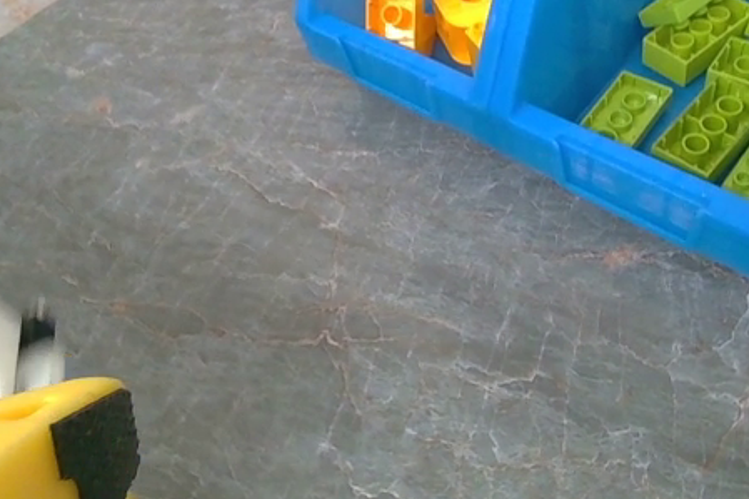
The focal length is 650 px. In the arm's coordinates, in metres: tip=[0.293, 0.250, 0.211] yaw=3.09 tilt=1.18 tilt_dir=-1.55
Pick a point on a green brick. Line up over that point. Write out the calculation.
Green brick: pixel (724, 115)
Spot straight below the gripper: below the picture
Gap right in the picture ~ 0.113 m
Gap up in the picture ~ 0.205 m
Picture right, in the arm's axes = (cos(yaw), sin(yaw)) = (cos(3.09), sin(3.09)) = (-0.999, 0.052)
Picture up, in the arm's axes = (-sin(yaw), cos(yaw)) = (-0.052, -0.999)
Move = gap right * picture right + gap up * picture up = 0.113 * (-0.999, 0.052) + 0.205 * (-0.052, -0.999) = (-0.124, -0.199) m
Goal = tip + move = (0.293, 0.250) + (-0.124, -0.199) = (0.169, 0.051) m
Distance to move = sqrt((-0.124)**2 + (-0.199)**2) = 0.234 m
Lined up to begin with (within 0.02 m)? 0.234 >= 0.02, so no
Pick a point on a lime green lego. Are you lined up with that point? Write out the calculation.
Lime green lego: pixel (633, 104)
Spot straight below the gripper: below the picture
Gap right in the picture ~ 0.071 m
Gap up in the picture ~ 0.232 m
Picture right, in the arm's axes = (cos(yaw), sin(yaw)) = (cos(3.09), sin(3.09)) = (-0.999, 0.052)
Picture up, in the arm's axes = (-sin(yaw), cos(yaw)) = (-0.052, -0.999)
Move = gap right * picture right + gap up * picture up = 0.071 * (-0.999, 0.052) + 0.232 * (-0.052, -0.999) = (-0.083, -0.228) m
Goal = tip + move = (0.293, 0.250) + (-0.083, -0.228) = (0.210, 0.022) m
Distance to move = sqrt((-0.083)**2 + (-0.228)**2) = 0.243 m
Lined up (within 0.02 m)? 0.243 >= 0.02, so no
